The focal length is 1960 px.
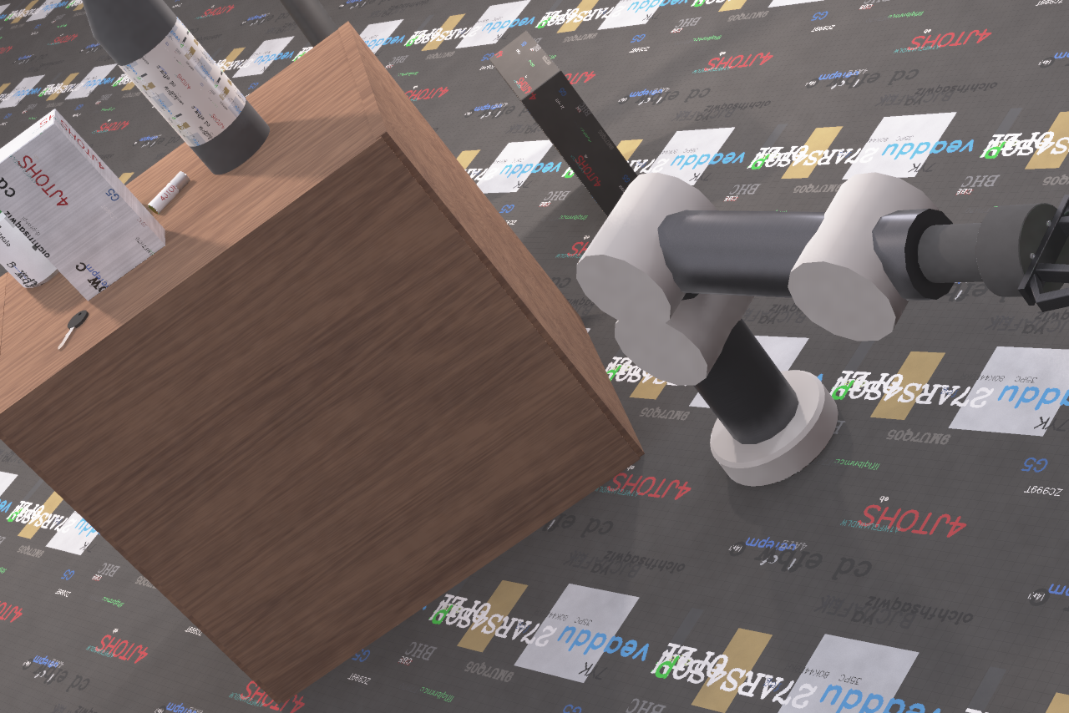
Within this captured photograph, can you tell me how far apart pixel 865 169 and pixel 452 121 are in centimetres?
91.2

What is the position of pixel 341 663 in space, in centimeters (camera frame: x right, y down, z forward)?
(-20.9, 33.2, 212.2)

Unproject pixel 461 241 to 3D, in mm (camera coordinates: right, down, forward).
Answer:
(-71, -112, 1909)

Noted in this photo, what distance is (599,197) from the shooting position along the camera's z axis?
2.41 m

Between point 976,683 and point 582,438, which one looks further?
point 582,438

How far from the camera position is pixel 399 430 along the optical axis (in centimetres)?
199.7

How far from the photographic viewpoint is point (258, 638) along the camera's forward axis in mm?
2085

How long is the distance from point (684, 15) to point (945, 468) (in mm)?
1149

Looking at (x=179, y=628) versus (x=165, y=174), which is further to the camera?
(x=179, y=628)

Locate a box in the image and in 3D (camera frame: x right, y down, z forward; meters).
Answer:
(74, 206), at (-0.450, -0.147, 1.924)

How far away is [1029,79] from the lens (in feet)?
7.07

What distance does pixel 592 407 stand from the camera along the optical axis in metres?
2.03

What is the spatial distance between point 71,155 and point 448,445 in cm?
47.4

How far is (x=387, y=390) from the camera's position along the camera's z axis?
1972mm

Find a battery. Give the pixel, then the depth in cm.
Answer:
(169, 192), 203.4 cm

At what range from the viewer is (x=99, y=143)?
12.687ft

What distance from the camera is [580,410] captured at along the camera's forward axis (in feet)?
6.65

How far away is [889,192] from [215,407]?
0.70 metres

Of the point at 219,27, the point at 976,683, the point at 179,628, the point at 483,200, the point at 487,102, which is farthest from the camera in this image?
the point at 219,27
